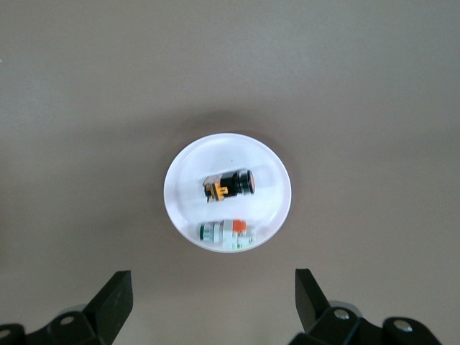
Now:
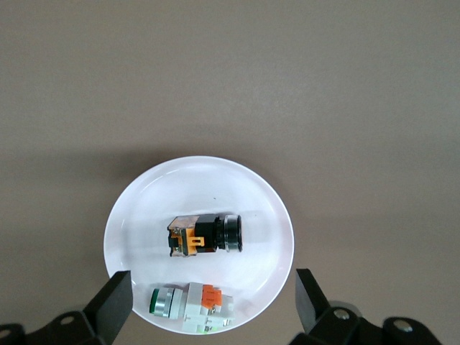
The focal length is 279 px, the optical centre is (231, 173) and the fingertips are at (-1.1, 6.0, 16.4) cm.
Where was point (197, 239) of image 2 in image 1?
[222, 189]
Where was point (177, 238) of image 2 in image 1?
[210, 190]
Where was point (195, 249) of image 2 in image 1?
[223, 195]
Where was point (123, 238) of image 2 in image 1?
[175, 195]
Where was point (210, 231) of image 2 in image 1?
[230, 183]
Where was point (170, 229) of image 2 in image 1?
[205, 185]
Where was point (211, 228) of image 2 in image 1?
[231, 181]
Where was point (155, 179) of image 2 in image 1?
[190, 152]
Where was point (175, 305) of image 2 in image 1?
[215, 233]
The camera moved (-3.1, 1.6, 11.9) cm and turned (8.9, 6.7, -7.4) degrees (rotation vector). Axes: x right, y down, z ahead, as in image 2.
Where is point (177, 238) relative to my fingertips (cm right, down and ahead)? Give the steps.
In image 1: (210, 190)
Lens distortion: small
Corrected for the turn = (210, 190) rotated by (-8.9, -6.7, 7.4) degrees = (171, 230)
Shift in y = 230 − 238 = -8 px, too small to triangulate
Depth ≈ 24.9 cm
Right of the camera = (x − centre x) × depth ÷ focal length = (177 − 231) × 24.9 ÷ 279 = -4.8 cm
Down from the camera = (y − centre y) × depth ÷ focal length = (238 − 173) × 24.9 ÷ 279 = 5.8 cm
From the fingertips = (right, down, depth) − fingertips = (-4.8, 5.8, 24.9) − (-1.1, 6.0, 16.4) = (-3.7, -0.2, 8.5) cm
Is that point where the fingertips would close? no
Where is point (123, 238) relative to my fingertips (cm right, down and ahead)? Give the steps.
In image 1: (175, 195)
Lens distortion: small, but the shift is too small to rely on once the turn is undone
Depth ≈ 27.5 cm
Right of the camera = (x − centre x) × depth ÷ focal length = (123 − 231) × 27.5 ÷ 279 = -10.6 cm
Down from the camera = (y − centre y) × depth ÷ focal length = (238 − 173) × 27.5 ÷ 279 = 6.4 cm
From the fingertips = (right, down, depth) − fingertips = (-10.6, 6.4, 27.5) − (-1.1, 6.0, 16.4) = (-9.5, 0.4, 11.1) cm
Is that point where the fingertips would close? no
